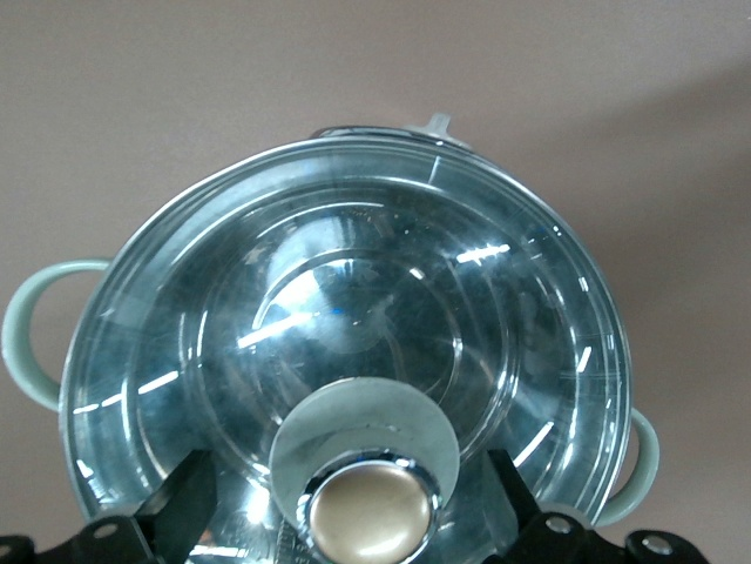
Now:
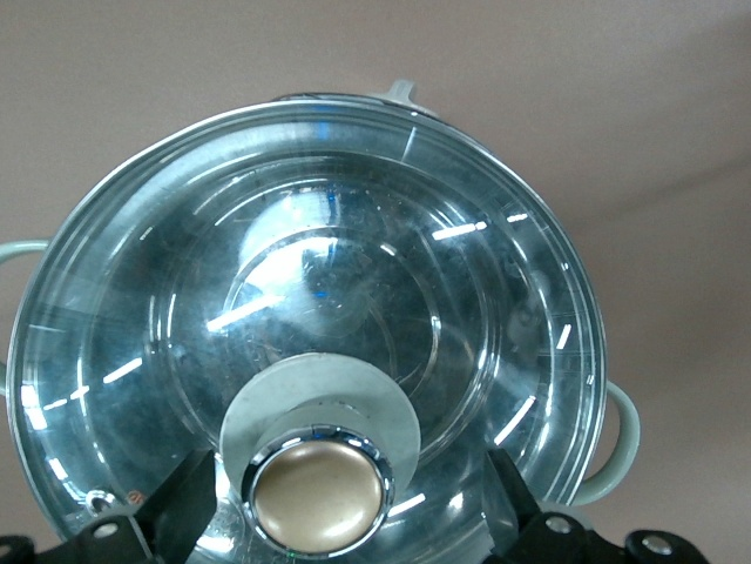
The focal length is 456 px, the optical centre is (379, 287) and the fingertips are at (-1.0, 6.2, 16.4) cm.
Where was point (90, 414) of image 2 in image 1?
[132, 421]
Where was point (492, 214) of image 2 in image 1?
[515, 236]
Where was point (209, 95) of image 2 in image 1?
[242, 118]
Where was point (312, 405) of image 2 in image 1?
[360, 427]
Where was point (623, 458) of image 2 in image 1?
[643, 479]
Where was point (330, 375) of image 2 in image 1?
[377, 398]
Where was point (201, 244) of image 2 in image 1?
[232, 265]
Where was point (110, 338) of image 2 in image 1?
[150, 351]
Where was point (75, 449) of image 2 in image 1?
[115, 454]
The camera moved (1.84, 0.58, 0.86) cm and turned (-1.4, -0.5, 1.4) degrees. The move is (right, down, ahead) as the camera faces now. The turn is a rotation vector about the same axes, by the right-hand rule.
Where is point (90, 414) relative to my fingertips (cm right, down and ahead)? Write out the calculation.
In image 1: (132, 421)
Lens distortion: small
Without the rotation = (132, 421) rotated by (1.4, 0.5, -1.4) degrees = (142, 414)
Shift in x = 142 - 90 = 52 px
Pixels from centre = 142 - 379 = -237 px
Depth = (focal length * move right - pixels from centre * move ahead) / shift = (456 * 1.84 - (-237) * 0.86) / 52 = (839.04 - (-203.82)) / 52 = 1042.86 / 52 = 20.1 cm
Right of the camera = (x - centre x) * depth / focal length = (90 - 379) * 20.1 / 456 = -12.7 cm
Down from the camera = (y - centre y) * depth / focal length = (414 - 287) * 20.1 / 456 = 5.6 cm
Offset = (right, down, depth) - fingertips = (-12.7, 5.6, 20.1) - (-1.0, 6.2, 16.4) = (-11.7, -0.6, 3.7) cm
Would the fingertips close on that exact spot? no
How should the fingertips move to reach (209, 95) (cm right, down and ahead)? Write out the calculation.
In image 1: (242, 118)
Lens distortion: small
Without the rotation = (242, 118) rotated by (1.4, 0.5, -1.4) degrees = (241, 109)
Shift in x = 241 - 209 = 32 px
Pixels from centre = 241 - 379 = -138 px
Depth = (focal length * move right - pixels from centre * move ahead) / shift = (456 * 1.84 - (-138) * 0.86) / 32 = (839.04 - (-118.68)) / 32 = 957.72 / 32 = 29.9 cm
Right of the camera = (x - centre x) * depth / focal length = (209 - 379) * 29.9 / 456 = -11.1 cm
Down from the camera = (y - centre y) * depth / focal length = (95 - 287) * 29.9 / 456 = -12.6 cm
Offset = (right, down, depth) - fingertips = (-11.1, -12.6, 29.9) - (-1.0, 6.2, 16.4) = (-10.1, -18.8, 13.5) cm
Would the fingertips close on that exact spot? no
